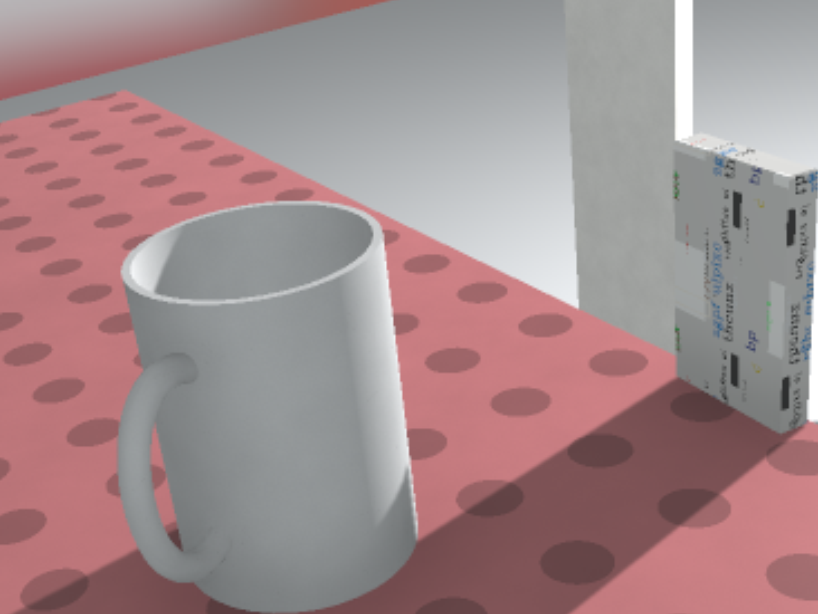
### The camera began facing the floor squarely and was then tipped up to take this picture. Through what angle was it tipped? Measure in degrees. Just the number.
65

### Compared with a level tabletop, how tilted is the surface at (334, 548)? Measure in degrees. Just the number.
90

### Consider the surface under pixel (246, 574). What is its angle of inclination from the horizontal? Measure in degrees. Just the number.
90

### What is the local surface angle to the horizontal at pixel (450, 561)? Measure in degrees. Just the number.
0

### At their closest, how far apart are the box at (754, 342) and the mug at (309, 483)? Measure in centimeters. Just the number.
13.6

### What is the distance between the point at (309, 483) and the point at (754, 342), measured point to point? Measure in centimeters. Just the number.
18.8

